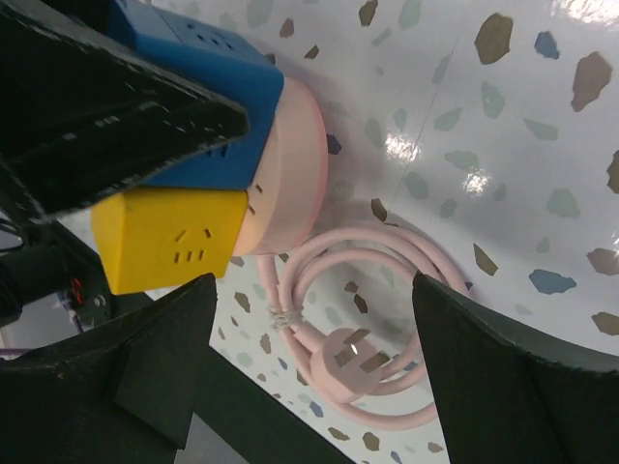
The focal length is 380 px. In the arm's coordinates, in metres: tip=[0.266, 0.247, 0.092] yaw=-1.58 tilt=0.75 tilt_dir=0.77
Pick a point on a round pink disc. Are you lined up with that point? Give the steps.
Round pink disc: at (294, 163)
Spot straight below the gripper: (391, 228)
Offset right in the picture ~ -0.029 m
Offset up in the picture ~ 0.039 m
Picture right, in the arm's axes = (cos(yaw), sin(yaw)) = (cos(-1.58), sin(-1.58)) = (-0.009, -1.000)
Picture up, in the arm's axes = (-sin(yaw), cos(yaw)) = (1.000, -0.009)
Move = offset right * picture right + offset up * picture up = -0.029 * (-0.009, -1.000) + 0.039 * (1.000, -0.009) = (0.039, 0.029) m
Goal = tip + move = (0.266, 0.247) + (0.039, 0.029) = (0.305, 0.276) m
Length of the move = sqrt(0.039**2 + 0.029**2) = 0.049 m
Lined up (within 0.02 m)? 0.049 >= 0.02, so no
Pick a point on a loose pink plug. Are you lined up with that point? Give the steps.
Loose pink plug: at (348, 361)
Spot straight below the gripper: (391, 228)
Offset right in the picture ~ -0.001 m
Offset up in the picture ~ -0.063 m
Picture right, in the arm's axes = (cos(yaw), sin(yaw)) = (cos(-1.58), sin(-1.58)) = (-0.009, -1.000)
Picture up, in the arm's axes = (-sin(yaw), cos(yaw)) = (1.000, -0.009)
Move = offset right * picture right + offset up * picture up = -0.001 * (-0.009, -1.000) + (-0.063) * (1.000, -0.009) = (-0.063, 0.002) m
Goal = tip + move = (0.266, 0.247) + (-0.063, 0.002) = (0.203, 0.249) m
Length of the move = sqrt((-0.063)**2 + 0.002**2) = 0.063 m
Lined up (within 0.02 m)? 0.063 >= 0.02, so no
